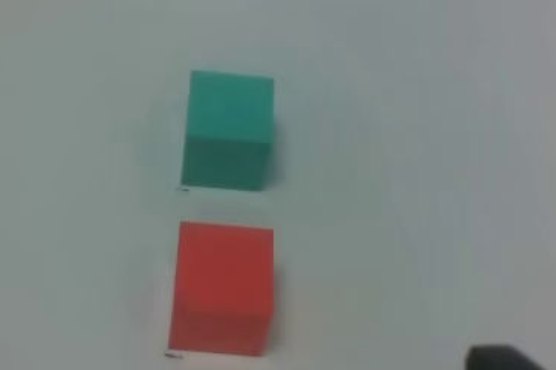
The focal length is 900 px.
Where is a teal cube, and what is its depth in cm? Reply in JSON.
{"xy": [227, 151], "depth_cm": 41.9}
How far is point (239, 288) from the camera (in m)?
0.366
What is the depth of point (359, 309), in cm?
40.9
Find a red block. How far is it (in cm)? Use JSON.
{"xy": [224, 260], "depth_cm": 37.3}
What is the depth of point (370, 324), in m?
0.404
